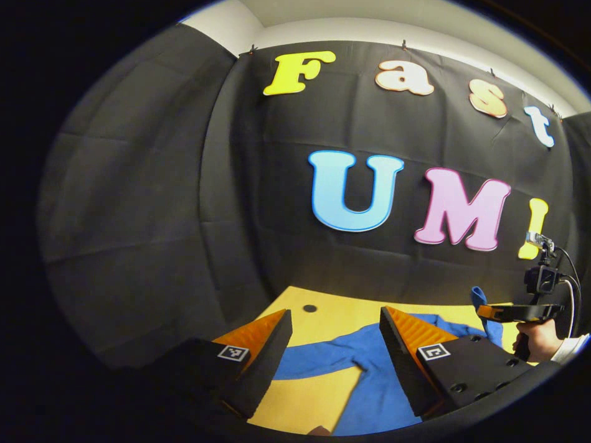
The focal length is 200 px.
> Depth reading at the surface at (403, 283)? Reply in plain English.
The depth of the surface at (403, 283) is 29 inches.
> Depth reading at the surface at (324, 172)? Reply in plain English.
The depth of the surface at (324, 172) is 29 inches.
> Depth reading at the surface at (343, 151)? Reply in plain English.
The depth of the surface at (343, 151) is 28 inches.
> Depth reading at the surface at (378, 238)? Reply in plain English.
The depth of the surface at (378, 238) is 29 inches.
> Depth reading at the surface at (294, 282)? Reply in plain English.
The depth of the surface at (294, 282) is 37 inches.
